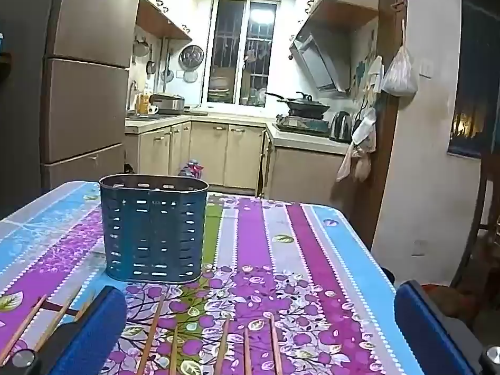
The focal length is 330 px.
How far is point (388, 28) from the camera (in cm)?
149.1
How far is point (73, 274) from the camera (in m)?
0.42
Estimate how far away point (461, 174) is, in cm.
161.1
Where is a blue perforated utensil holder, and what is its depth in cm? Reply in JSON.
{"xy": [152, 218], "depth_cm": 41.0}
